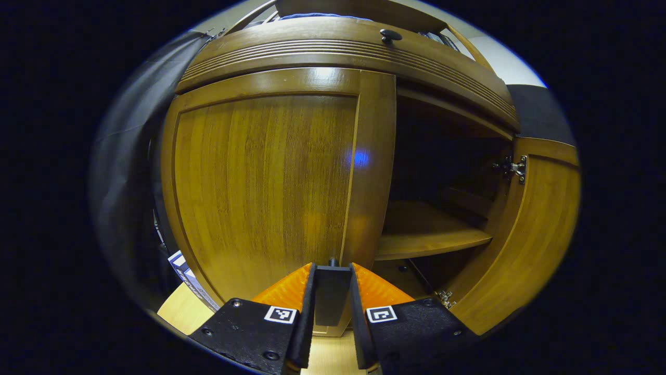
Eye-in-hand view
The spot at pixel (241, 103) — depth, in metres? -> 0.112
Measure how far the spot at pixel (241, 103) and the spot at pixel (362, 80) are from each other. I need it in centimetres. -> 10.6
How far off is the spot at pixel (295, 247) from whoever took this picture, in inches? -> 6.1
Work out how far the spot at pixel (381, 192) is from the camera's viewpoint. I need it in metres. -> 0.134
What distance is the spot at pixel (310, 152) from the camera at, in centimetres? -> 12.7
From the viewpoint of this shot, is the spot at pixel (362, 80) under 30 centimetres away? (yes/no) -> Yes.
